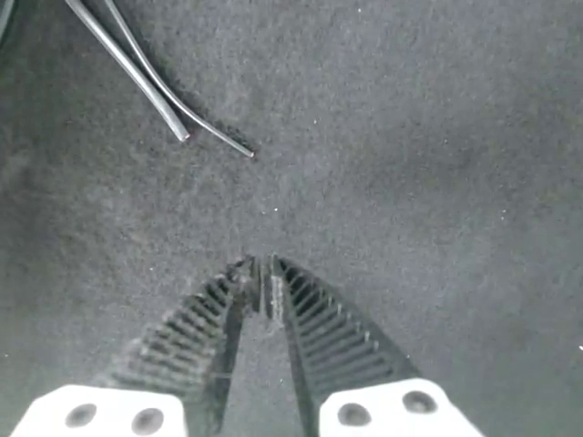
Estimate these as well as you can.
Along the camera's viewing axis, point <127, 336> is 194mm out.
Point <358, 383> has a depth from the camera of 85mm.
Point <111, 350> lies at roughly 197mm from the camera.
